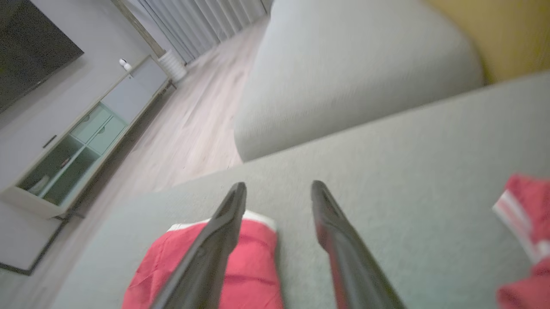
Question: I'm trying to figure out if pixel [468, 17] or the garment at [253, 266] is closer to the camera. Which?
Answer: The garment at [253, 266]

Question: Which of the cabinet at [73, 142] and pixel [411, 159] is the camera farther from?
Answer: The cabinet at [73, 142]

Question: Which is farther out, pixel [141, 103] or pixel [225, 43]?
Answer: Pixel [225, 43]

